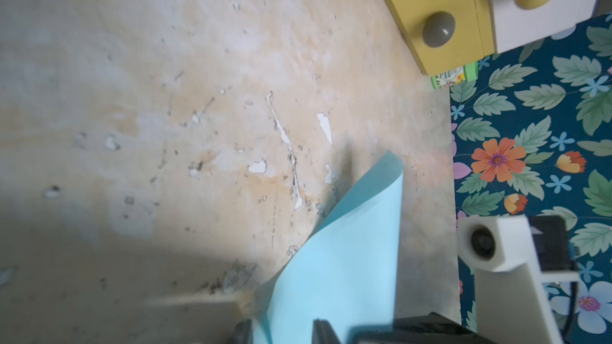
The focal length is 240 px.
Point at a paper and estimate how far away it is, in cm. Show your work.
Position in the image: (337, 281)
Edges: (302, 247), (392, 321)
Size in pixels = sqrt((392 - 302)^2 + (321 - 247)^2) = 117 px
True size: about 6.5 cm
Distance = focal length * true size / size in pixels = 240 * 6.5 / 117 = 13.3 cm
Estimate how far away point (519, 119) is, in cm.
51.0
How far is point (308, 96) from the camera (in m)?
0.14
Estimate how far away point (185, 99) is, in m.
0.09
